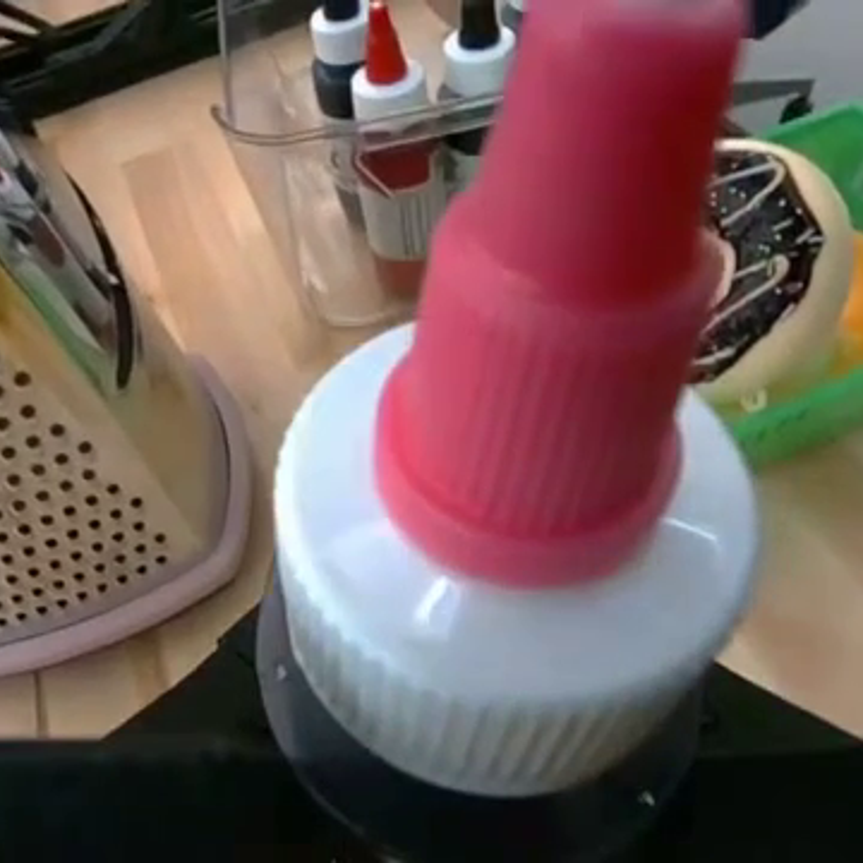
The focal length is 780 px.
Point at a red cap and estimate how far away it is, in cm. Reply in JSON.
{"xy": [528, 444], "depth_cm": 4.8}
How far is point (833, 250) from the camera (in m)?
0.210
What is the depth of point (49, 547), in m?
0.232
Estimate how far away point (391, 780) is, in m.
0.062
